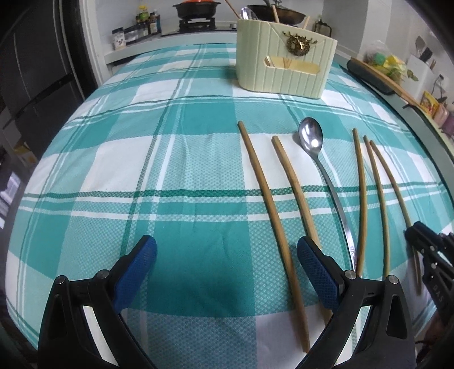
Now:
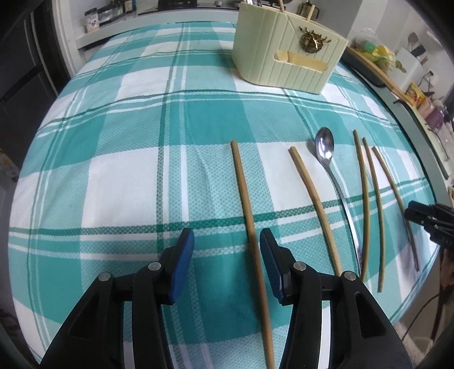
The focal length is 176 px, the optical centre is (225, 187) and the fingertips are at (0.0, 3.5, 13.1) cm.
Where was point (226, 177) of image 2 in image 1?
[203, 158]
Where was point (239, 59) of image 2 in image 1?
[238, 70]
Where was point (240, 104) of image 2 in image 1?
[232, 105]
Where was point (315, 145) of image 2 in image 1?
[299, 133]
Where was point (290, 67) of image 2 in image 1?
[282, 72]
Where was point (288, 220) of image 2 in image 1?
[260, 199]
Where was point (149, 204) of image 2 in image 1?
[134, 176]
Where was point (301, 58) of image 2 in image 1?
[292, 62]
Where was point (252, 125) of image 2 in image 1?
[239, 121]
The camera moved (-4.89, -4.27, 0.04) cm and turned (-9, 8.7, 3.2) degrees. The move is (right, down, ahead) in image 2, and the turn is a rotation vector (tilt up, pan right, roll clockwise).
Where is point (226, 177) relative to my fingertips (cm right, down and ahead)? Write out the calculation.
Same point in image 1: (203, 158)
Lens distortion: small
Without the rotation = (203, 158) rotated by (9, -8.7, -3.2) degrees = (171, 129)
Disparity in x = 171 - 226 = -55 px
Pixels from centre = 171 - 225 = -54 px
Depth = (focal length * move right - pixels from centre * move ahead) / disparity = (176 * (-4.89) - (-54) * 0.04) / (-55) = (-860.64 - (-2.16)) / (-55) = -858.48 / (-55) = 15.6 cm
Right of the camera = (x - centre x) * depth / focal length = (226 - 225) * 15.6 / 176 = 0.1 cm
Down from the camera = (y - centre y) * depth / focal length = (177 - 187) * 15.6 / 176 = -0.9 cm
Offset = (right, down, depth) - fingertips = (0.1, -0.9, 15.6) - (0.0, 3.5, 13.1) = (0.1, -4.4, 2.5) cm
Between the fingers? no
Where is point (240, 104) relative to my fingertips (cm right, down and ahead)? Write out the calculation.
Same point in image 1: (232, 105)
Lens distortion: small
Without the rotation = (232, 105) rotated by (9, -8.7, -3.2) degrees = (199, 68)
Disparity in x = 199 - 240 = -41 px
Pixels from centre = 199 - 225 = -26 px
Depth = (focal length * move right - pixels from centre * move ahead) / disparity = (176 * (-4.89) - (-26) * 0.04) / (-41) = (-860.64 - (-1.04)) / (-41) = -859.6 / (-41) = 21.0 cm
Right of the camera: about 1.9 cm
Down from the camera: about -10.9 cm
Offset = (right, down, depth) - fingertips = (1.9, -10.9, 21.0) - (0.0, 3.5, 13.1) = (1.9, -14.4, 7.9) cm
Between the fingers? no
